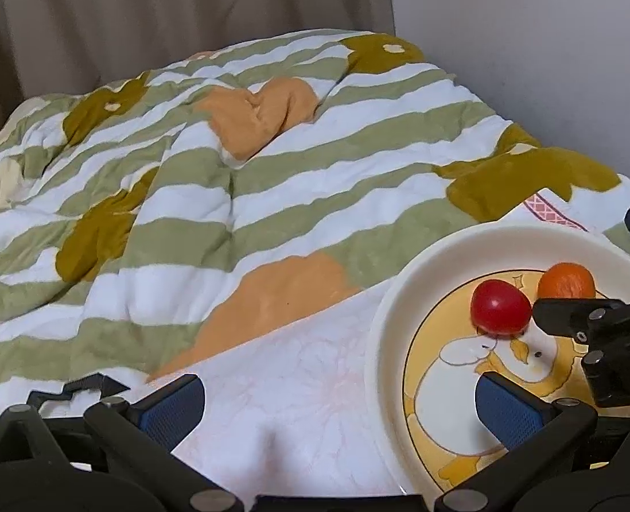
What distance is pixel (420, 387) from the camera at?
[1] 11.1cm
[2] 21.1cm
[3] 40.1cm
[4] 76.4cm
2
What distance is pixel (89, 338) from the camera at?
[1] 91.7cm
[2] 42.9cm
2
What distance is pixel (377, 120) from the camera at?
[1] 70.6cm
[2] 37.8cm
1
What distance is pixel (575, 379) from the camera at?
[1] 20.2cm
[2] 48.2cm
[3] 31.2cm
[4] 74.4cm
1
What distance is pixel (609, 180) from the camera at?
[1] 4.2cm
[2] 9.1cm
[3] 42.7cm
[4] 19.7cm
3
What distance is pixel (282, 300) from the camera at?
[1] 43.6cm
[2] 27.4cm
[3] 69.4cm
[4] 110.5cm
1
